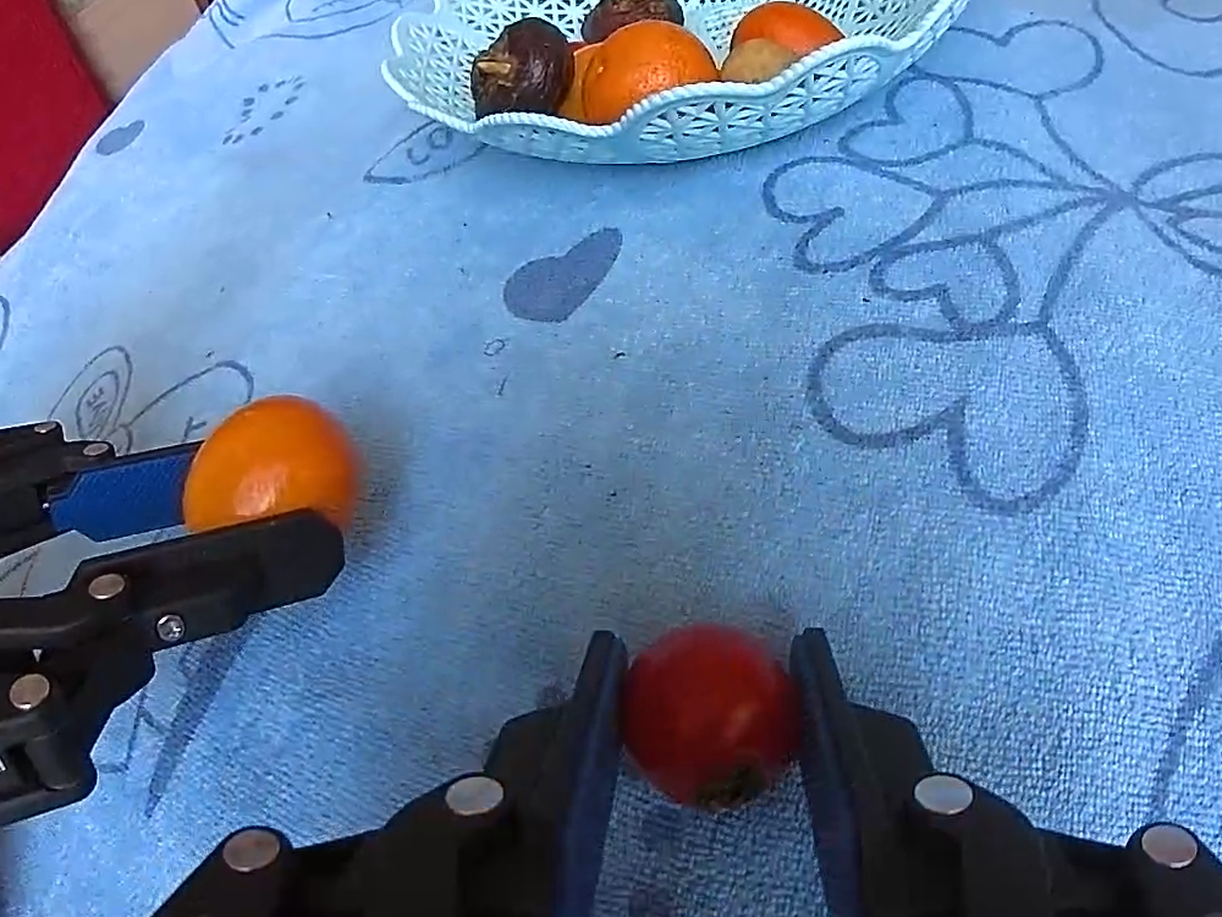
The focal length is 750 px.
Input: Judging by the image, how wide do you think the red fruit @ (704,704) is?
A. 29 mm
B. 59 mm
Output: A
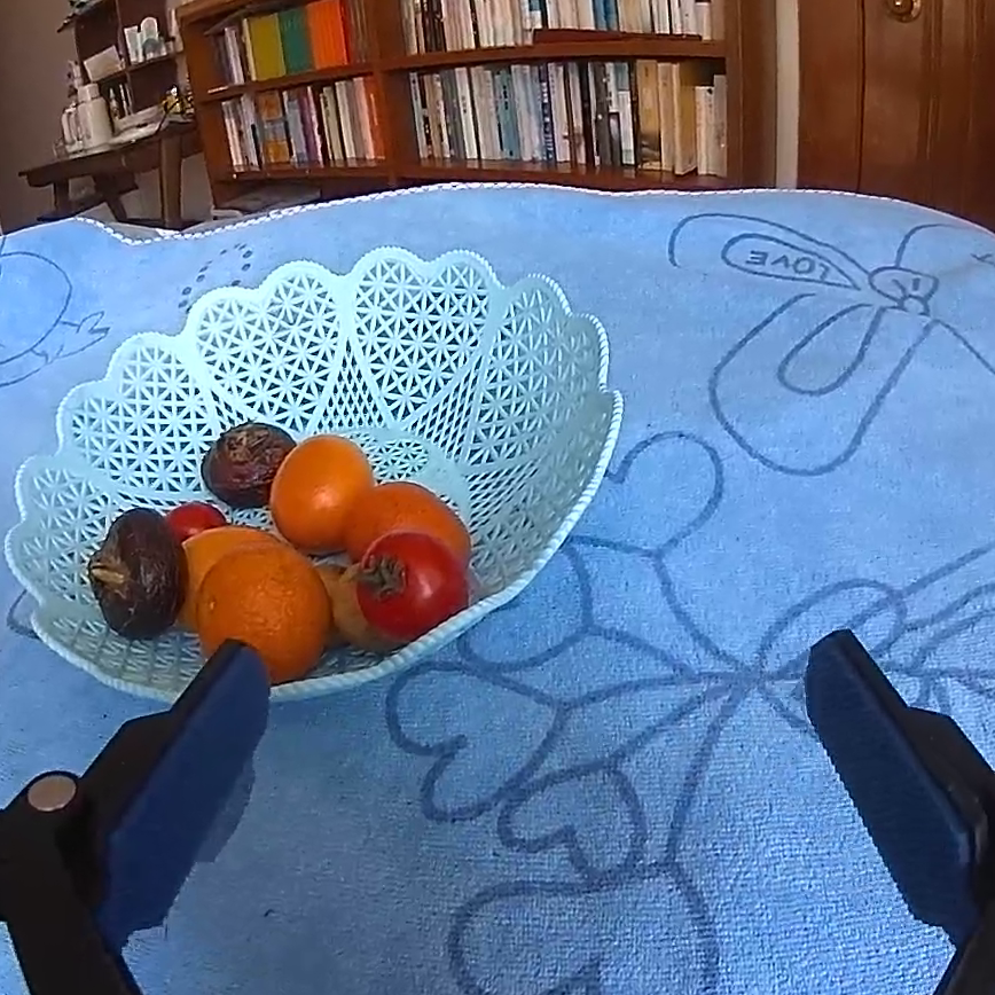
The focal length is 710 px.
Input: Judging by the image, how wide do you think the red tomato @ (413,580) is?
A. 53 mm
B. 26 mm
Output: B
